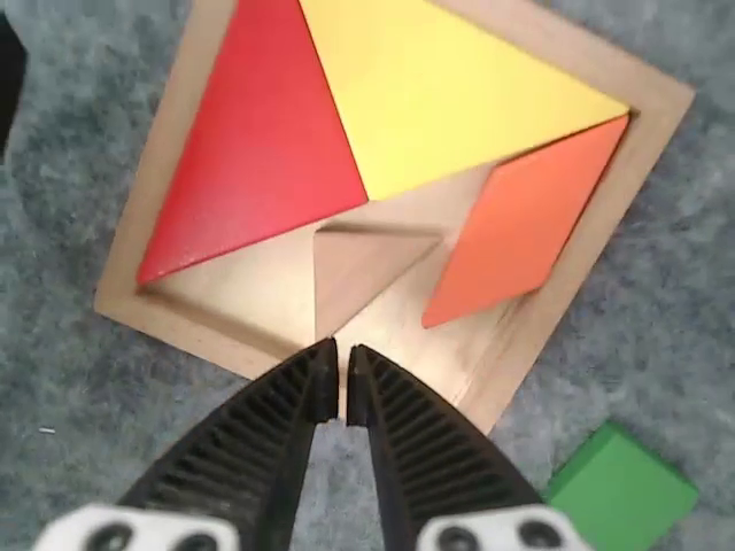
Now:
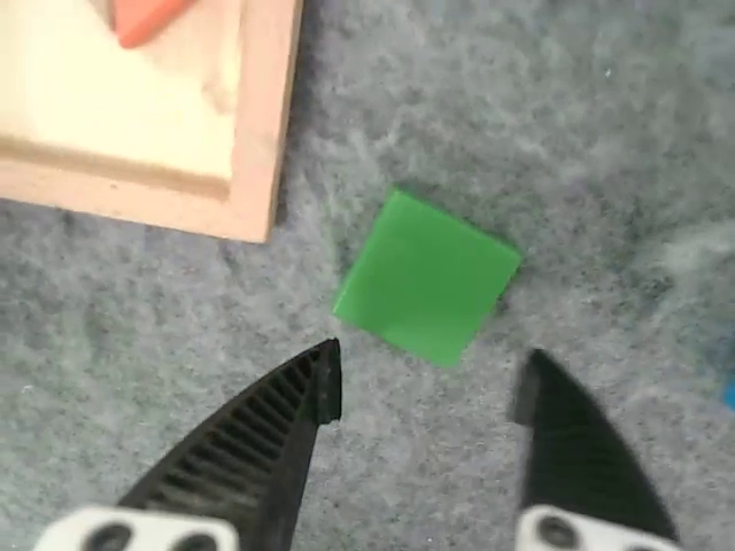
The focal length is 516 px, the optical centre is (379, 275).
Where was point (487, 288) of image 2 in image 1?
[668, 514]
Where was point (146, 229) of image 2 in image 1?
hidden
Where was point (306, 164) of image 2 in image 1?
[541, 393]
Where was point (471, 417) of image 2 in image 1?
out of view
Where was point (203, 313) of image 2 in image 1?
hidden
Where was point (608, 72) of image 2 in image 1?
out of view
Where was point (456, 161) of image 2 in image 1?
[658, 411]
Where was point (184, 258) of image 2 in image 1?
hidden
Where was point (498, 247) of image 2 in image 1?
[685, 485]
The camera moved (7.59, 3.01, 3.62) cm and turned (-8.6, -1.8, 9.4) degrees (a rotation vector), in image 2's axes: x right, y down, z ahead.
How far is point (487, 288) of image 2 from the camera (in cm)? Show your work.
In image 1: (668, 514)
Lens distortion: small
Corrected for the turn = (668, 514) rotated by (8.6, 1.8, -9.4) degrees = (703, 380)
Shift in x = 703 - 487 = 216 px
Pixels from centre = 703 - 379 = 324 px
Depth = (focal length · move right - pixels from centre · move ahead) / shift = (516 · 7.59 - 324 · 3.62) / 216 = (3916.44 - 1172.88) / 216 = 2743.56 / 216 = 12.7 cm
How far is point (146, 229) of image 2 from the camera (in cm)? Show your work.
In image 1: hidden, so can't triangulate
Estimated depth ≈ 13.2 cm
